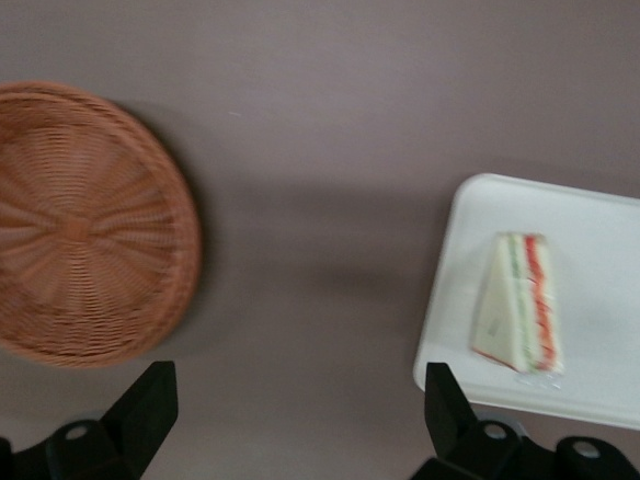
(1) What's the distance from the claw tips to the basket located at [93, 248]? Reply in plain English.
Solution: Around 39.5 cm to the basket.
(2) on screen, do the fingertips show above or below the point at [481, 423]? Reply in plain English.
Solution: In the photo, the fingertips are above the point at [481, 423].
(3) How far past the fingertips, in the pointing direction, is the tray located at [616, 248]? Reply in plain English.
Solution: 29.6 cm from the fingertips.
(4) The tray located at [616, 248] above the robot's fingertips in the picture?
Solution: Yes.
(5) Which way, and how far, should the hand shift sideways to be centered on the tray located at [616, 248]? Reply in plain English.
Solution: Maybe 31.9 cm right.
